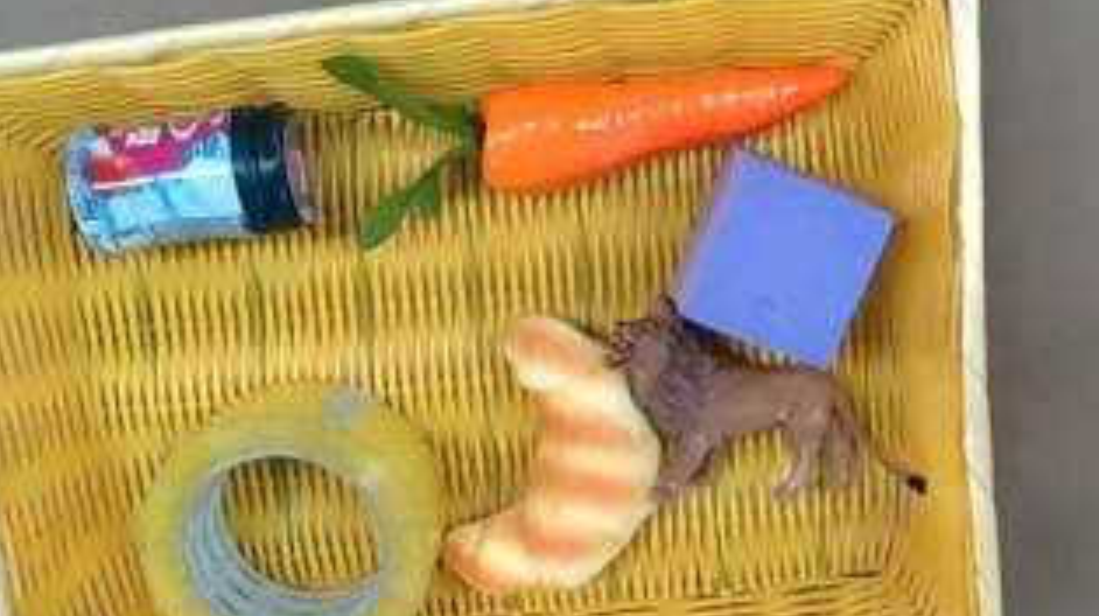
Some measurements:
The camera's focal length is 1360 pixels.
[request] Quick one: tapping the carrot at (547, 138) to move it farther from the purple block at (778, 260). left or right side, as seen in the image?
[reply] right
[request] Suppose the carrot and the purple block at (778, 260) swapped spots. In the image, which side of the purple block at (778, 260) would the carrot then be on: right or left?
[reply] right
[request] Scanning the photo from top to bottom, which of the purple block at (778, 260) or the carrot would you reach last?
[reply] the purple block
